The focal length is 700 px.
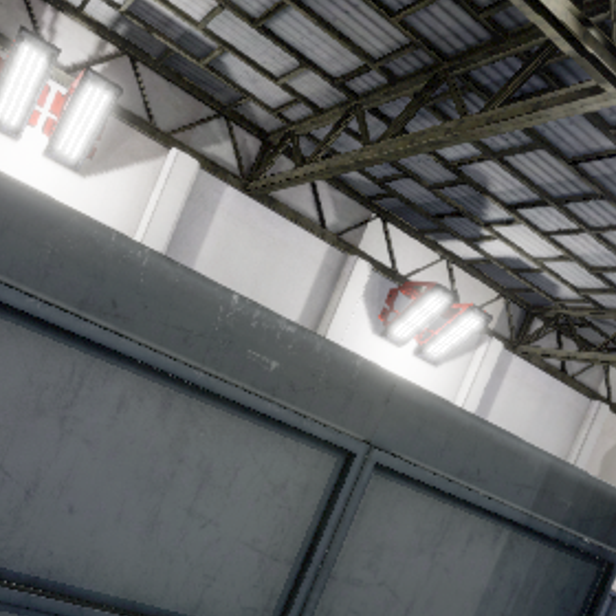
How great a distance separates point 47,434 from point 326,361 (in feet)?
3.94

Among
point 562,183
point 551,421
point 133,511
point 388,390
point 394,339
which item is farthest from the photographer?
point 551,421

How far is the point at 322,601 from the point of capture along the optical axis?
3143 millimetres

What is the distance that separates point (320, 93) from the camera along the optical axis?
38.1 ft

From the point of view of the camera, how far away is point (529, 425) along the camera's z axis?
1749cm

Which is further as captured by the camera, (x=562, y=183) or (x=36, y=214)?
(x=562, y=183)

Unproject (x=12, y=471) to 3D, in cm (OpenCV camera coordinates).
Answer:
(-109, 60, 242)

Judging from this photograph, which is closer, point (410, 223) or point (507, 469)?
point (507, 469)

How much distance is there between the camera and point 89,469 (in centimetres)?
257

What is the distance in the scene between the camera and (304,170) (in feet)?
38.4

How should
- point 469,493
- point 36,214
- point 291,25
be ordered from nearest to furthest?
point 36,214 < point 469,493 < point 291,25

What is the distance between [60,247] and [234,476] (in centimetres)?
116

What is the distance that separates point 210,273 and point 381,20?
534 centimetres

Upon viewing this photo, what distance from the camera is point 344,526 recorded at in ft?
10.2

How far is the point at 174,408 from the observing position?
275cm

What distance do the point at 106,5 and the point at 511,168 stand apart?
6.59 m

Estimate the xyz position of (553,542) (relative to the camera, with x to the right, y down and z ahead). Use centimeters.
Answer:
(134, 132, 390)

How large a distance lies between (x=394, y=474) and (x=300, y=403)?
68 centimetres

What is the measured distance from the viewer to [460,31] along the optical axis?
357 inches

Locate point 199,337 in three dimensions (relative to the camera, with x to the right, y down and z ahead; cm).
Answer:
(-43, 13, 274)

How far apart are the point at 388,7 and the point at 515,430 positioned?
1112 centimetres

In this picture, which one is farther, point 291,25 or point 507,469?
point 291,25

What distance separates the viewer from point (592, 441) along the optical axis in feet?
60.1
